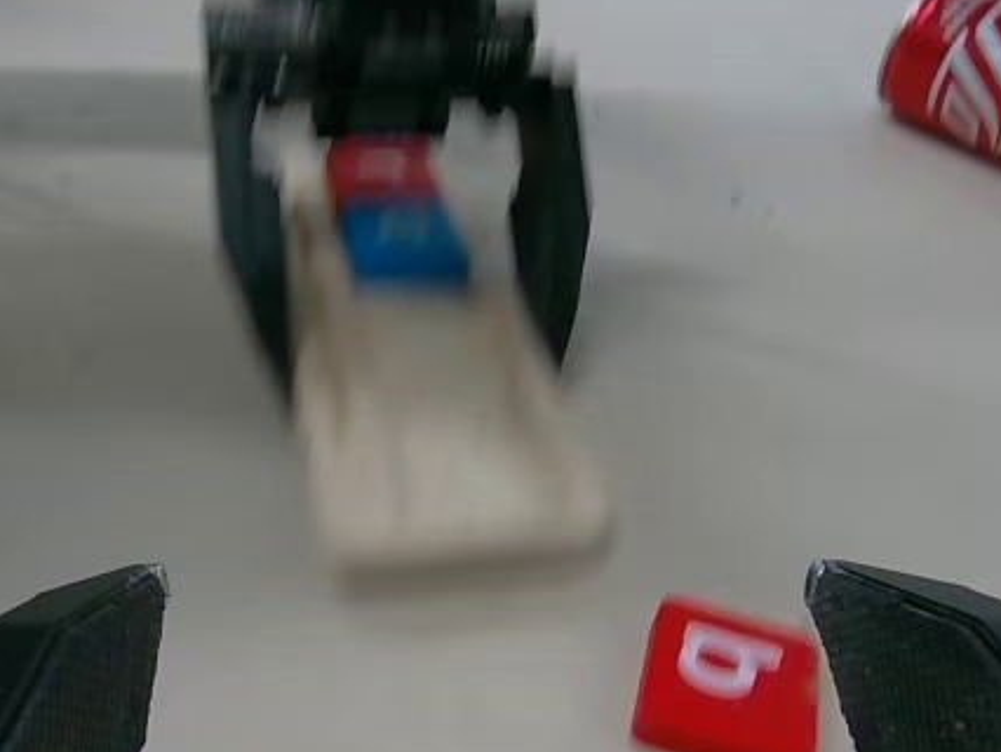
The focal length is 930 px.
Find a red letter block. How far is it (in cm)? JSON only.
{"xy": [381, 170], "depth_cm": 25.9}
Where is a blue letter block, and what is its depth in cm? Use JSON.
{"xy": [405, 243], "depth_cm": 24.0}
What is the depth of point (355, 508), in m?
0.192
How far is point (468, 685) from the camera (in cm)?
17.0
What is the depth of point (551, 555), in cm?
19.2
